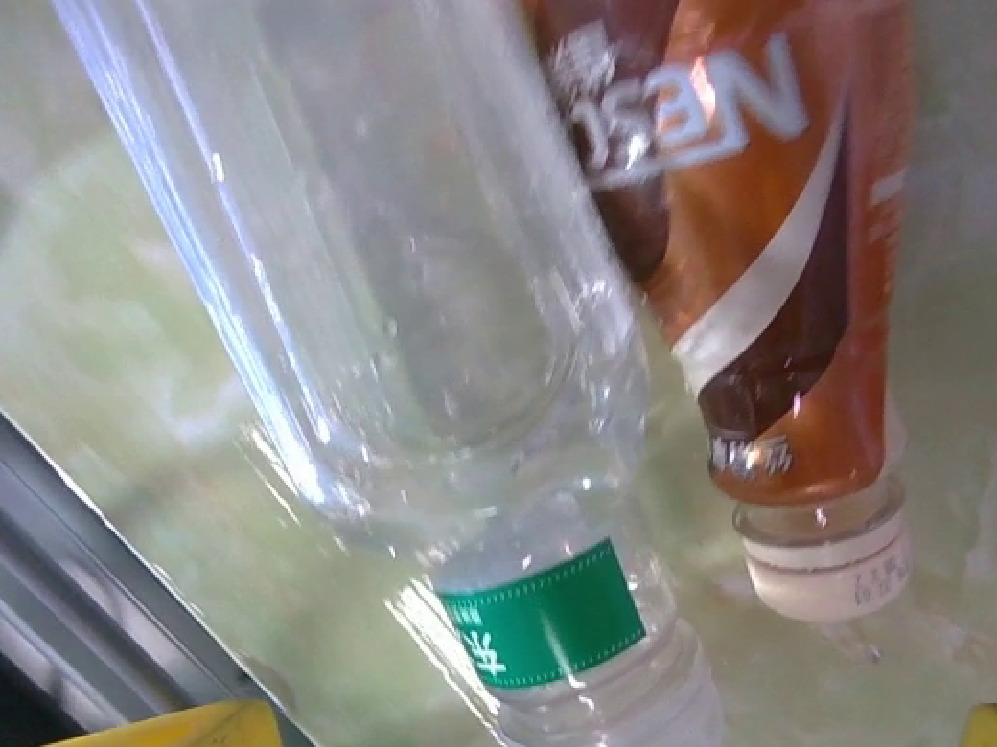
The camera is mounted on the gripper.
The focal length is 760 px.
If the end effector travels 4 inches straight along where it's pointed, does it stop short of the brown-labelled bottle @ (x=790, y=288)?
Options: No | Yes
No
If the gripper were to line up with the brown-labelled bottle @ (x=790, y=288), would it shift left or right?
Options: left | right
right
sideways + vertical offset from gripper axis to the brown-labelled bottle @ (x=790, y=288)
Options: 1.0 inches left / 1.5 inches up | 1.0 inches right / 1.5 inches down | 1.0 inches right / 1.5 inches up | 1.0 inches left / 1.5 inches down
1.0 inches right / 1.5 inches up
